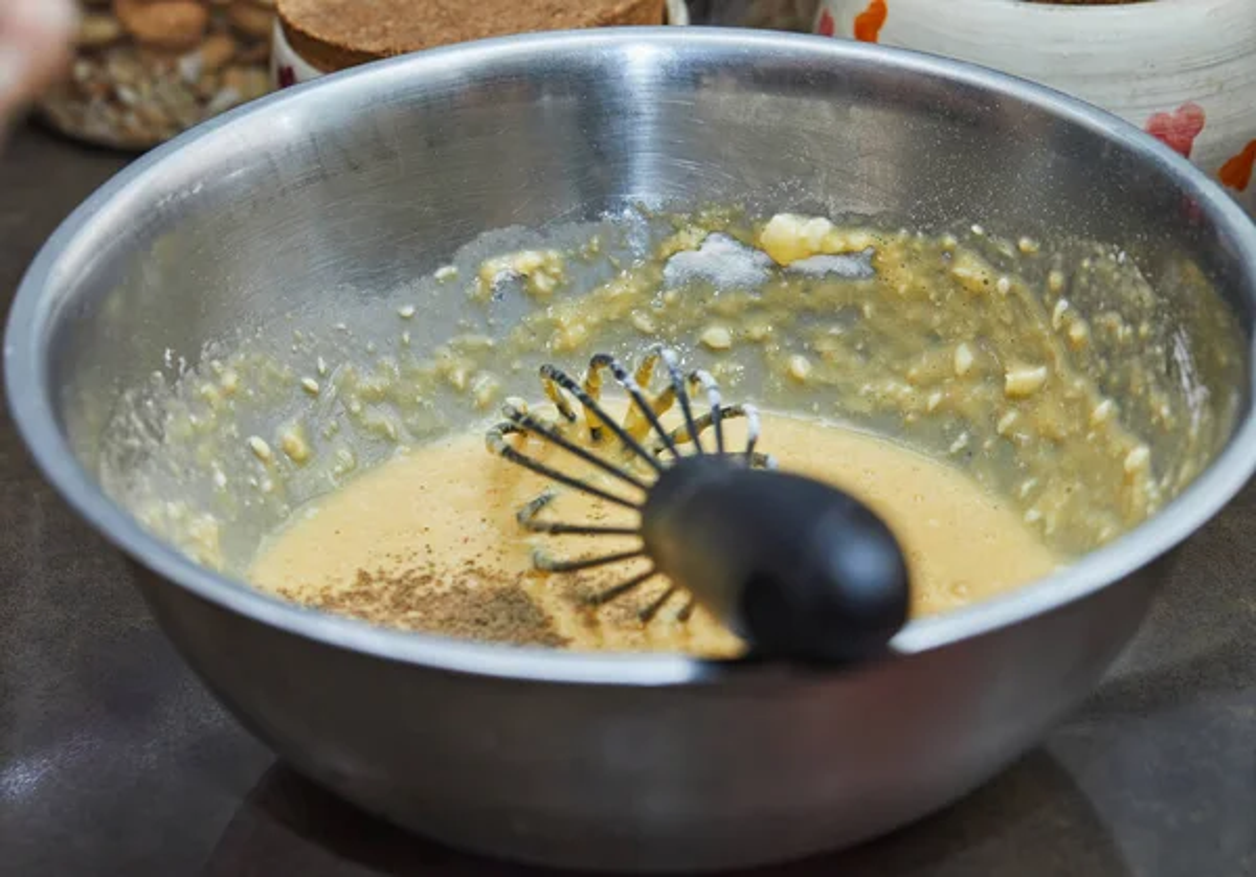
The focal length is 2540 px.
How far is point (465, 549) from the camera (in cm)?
69.7
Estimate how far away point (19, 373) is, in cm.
57.0
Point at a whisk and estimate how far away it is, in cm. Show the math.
Position in the image: (714, 515)
Opposite edges: (509, 402), (899, 628)
Size in the image = √((899 - 509)² + (628 - 402)²) = 451 px
Real size ≈ 9.2 cm
Depth = focal length · real size / size in the image = 2540 · 9.2 / 451 = 51.8 cm
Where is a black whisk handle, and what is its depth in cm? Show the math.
Position in the image: (779, 559)
Opposite edges: (649, 495), (905, 622)
Size in the image = √((905 - 649)² + (622 - 495)²) = 286 px
Real size ≈ 5.7 cm
Depth = focal length · real size / size in the image = 2540 · 5.7 / 286 = 50.6 cm
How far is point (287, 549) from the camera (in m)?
0.705
